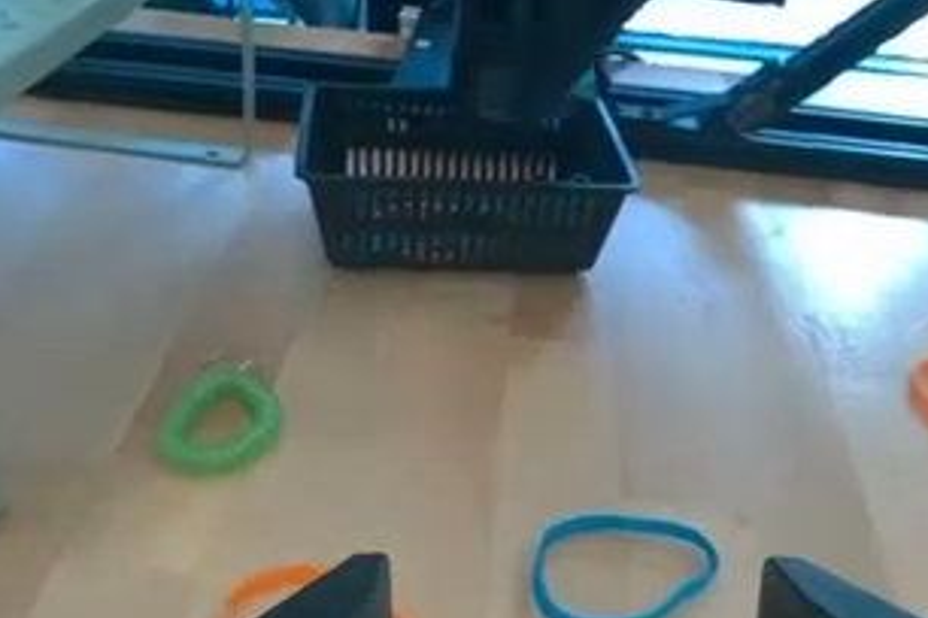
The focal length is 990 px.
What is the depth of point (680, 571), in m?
0.339
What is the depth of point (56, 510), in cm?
33.6
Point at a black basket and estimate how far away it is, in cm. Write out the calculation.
Pixel: (450, 192)
Opposite edges: (297, 174), (634, 186)
Size in pixels = sqrt((634 - 297)^2 + (186 - 174)^2) = 337 px
Actual size ≈ 15.1 cm
Depth = focal length * actual size / size in pixels = 990 * 15.1 / 337 = 44.4 cm
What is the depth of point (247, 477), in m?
0.356
